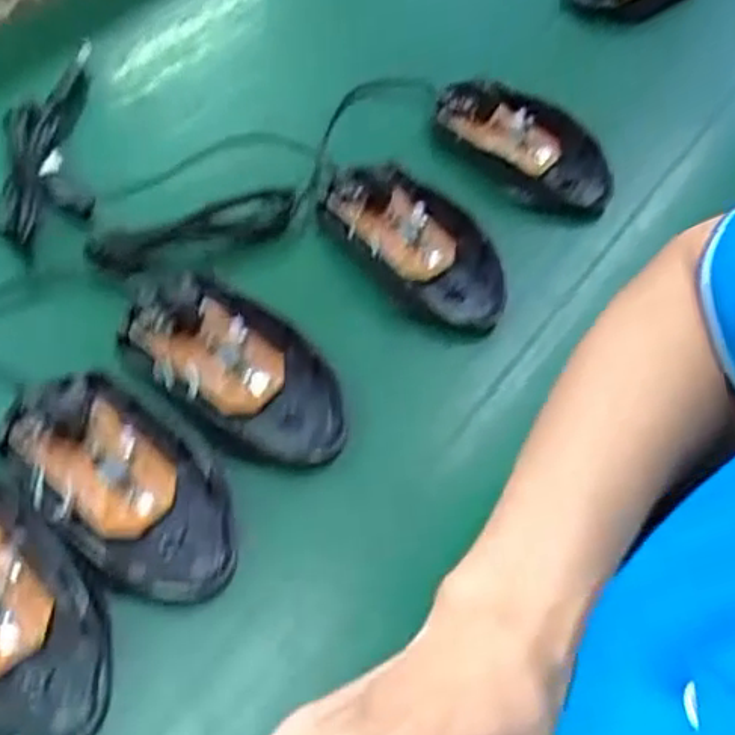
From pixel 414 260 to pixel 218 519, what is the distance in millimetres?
170

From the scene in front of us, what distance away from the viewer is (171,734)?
535 millimetres

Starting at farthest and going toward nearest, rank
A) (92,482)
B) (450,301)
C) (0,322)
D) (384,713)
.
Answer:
(450,301), (0,322), (92,482), (384,713)

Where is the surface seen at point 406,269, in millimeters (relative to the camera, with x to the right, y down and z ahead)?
(20, -50, 460)

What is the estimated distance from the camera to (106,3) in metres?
0.563

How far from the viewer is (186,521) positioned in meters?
0.373

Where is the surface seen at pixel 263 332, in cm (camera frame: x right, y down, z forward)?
(-4.8, -1.6, 42.0)

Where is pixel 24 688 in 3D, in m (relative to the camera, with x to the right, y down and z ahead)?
(-0.124, 0.116, 0.332)

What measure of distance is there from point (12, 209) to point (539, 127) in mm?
292

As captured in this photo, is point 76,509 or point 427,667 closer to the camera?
point 427,667

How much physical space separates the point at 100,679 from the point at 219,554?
6.3 centimetres

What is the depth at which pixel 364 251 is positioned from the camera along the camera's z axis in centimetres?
46.0

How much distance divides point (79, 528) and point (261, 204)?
0.620 feet

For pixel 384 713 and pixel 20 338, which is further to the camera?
pixel 20 338

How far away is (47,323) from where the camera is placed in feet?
1.382

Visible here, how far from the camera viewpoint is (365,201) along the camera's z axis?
0.470 m

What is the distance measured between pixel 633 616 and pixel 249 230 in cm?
28.2

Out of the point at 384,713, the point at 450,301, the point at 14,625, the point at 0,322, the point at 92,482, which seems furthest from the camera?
the point at 450,301

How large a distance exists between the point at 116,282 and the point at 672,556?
0.289m

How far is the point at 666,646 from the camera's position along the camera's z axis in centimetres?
23.2

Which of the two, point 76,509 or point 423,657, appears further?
point 76,509

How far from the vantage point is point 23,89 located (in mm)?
540

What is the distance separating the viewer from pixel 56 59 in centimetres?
57.0
